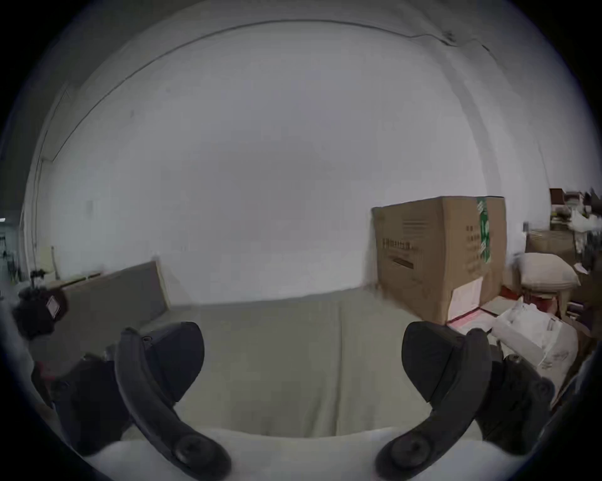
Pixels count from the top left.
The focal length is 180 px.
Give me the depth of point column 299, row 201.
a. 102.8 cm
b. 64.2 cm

a. 102.8 cm

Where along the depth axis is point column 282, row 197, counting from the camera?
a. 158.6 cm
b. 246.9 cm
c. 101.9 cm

c. 101.9 cm

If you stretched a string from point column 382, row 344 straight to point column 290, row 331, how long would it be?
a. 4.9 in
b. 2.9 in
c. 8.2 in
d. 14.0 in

d. 14.0 in

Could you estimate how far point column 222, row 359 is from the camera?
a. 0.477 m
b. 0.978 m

a. 0.477 m

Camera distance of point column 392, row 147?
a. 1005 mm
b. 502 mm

a. 1005 mm

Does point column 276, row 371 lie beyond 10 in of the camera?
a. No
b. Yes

b. Yes

